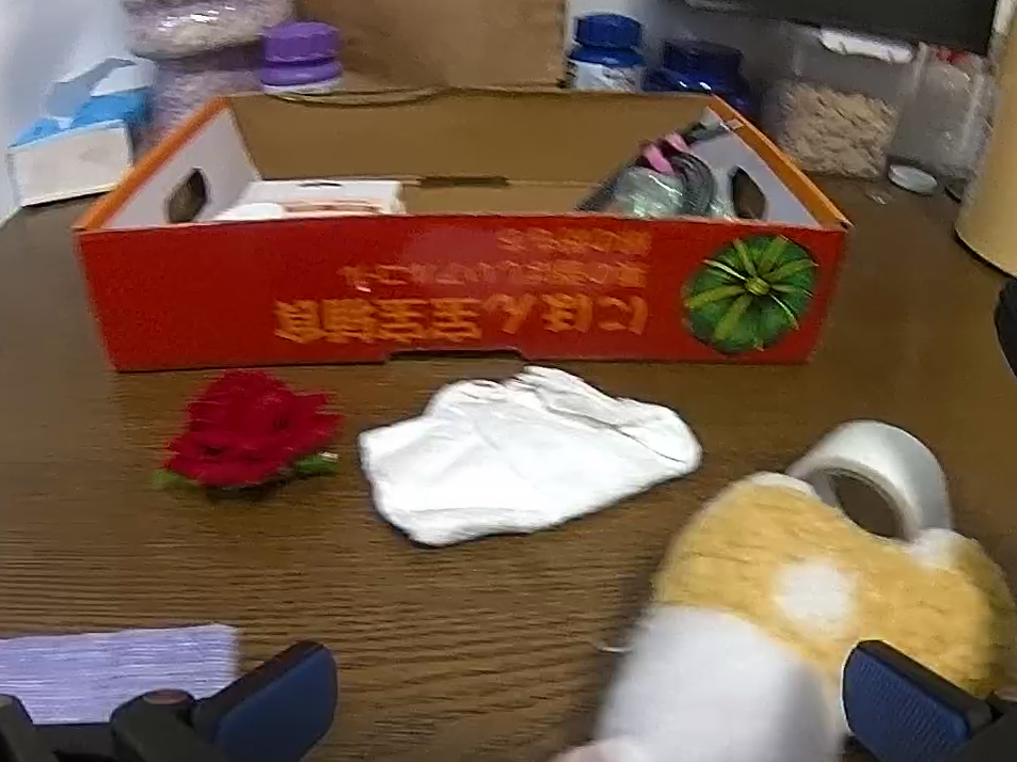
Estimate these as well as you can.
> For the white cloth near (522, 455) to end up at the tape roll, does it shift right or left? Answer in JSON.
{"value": "right"}
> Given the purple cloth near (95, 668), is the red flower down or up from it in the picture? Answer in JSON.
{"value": "up"}
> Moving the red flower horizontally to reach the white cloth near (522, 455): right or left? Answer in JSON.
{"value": "right"}
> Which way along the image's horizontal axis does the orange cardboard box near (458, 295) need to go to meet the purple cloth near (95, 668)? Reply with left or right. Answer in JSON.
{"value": "left"}
